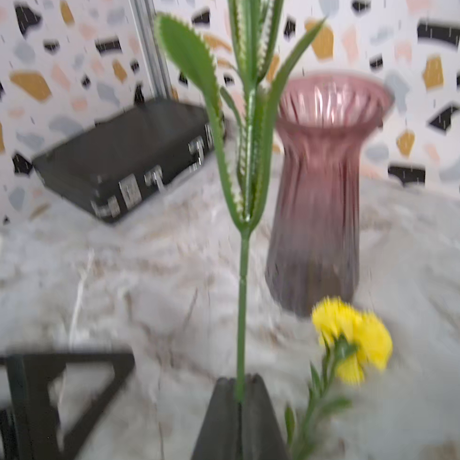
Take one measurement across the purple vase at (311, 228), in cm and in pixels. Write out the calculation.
Physical size ≈ 22.8 cm
Endpoints: (295, 313), (341, 73)
Apparent size = √((341 − 295)² + (313 − 73)²) = 244 px
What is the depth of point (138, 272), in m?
0.414
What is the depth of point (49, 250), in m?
0.459
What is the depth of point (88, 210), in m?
0.491
